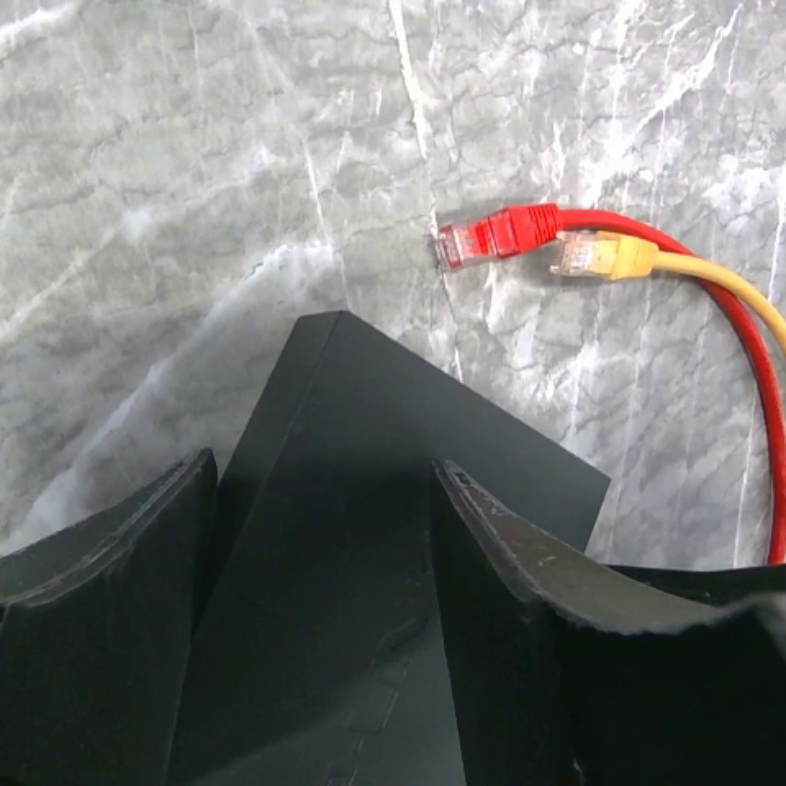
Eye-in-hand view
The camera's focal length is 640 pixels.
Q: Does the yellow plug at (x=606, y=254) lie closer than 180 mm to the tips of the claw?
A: Yes
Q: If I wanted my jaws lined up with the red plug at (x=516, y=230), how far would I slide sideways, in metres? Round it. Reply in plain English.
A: Compared with the fingertips, the red plug at (x=516, y=230) sits off to the side by 0.05 m to the right.
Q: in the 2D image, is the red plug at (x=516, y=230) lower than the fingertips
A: No.
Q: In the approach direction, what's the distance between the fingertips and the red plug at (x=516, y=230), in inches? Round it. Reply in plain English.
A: Projected onto the approach axis, the distance from the fingertips to the red plug at (x=516, y=230) comes to 3 in.
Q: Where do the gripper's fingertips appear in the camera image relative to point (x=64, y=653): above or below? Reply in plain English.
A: The gripper's fingertips appear above point (x=64, y=653) in the camera image.
